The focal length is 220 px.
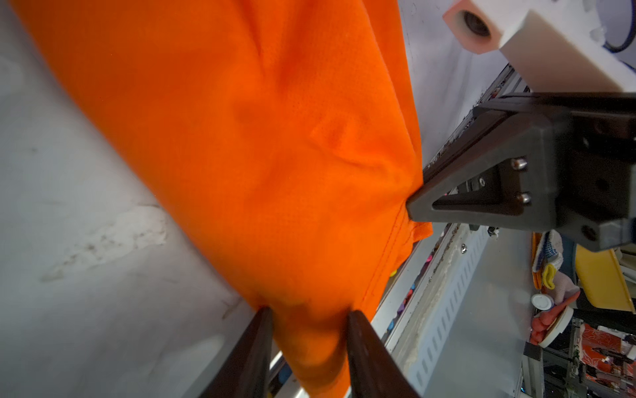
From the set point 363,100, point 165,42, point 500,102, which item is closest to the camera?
point 165,42

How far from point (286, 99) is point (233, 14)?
1.08 inches

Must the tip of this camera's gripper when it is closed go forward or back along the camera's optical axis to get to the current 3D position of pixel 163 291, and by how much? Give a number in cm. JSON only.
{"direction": "back", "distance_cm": 1.9}

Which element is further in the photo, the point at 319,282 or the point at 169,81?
the point at 319,282

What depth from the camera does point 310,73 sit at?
7.9 cm

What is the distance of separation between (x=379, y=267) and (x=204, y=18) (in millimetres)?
126

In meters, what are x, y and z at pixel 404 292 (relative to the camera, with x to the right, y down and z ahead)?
(0.074, 0.073, 0.179)

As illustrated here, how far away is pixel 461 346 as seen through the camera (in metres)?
0.253

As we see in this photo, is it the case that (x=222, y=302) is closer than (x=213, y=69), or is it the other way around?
(x=213, y=69)

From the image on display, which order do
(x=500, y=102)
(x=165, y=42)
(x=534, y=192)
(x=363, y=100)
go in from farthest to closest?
(x=500, y=102)
(x=534, y=192)
(x=363, y=100)
(x=165, y=42)

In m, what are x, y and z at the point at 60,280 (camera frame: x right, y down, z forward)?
(-0.070, 0.022, 0.061)

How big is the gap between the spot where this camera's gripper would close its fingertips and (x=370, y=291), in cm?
4.0

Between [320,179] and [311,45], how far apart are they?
4.4 centimetres

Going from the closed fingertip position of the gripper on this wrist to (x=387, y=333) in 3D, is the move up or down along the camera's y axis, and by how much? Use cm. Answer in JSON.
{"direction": "down", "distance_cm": 4.8}

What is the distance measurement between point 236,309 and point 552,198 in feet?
0.582

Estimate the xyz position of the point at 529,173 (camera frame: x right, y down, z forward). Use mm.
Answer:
(123, -12, 127)

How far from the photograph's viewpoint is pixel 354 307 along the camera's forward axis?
0.344 ft

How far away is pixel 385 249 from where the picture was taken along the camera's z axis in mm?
131

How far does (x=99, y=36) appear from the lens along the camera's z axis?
0.057 meters

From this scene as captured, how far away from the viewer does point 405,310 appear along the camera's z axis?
182mm

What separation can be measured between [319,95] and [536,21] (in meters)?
0.111

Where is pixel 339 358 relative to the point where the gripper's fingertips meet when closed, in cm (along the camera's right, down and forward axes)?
(1.1, 1.6, 0.3)

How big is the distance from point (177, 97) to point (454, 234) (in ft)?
0.867

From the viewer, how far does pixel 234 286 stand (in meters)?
0.089

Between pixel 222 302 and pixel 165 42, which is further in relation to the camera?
pixel 222 302

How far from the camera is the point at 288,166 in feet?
0.264

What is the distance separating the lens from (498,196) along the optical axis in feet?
0.497
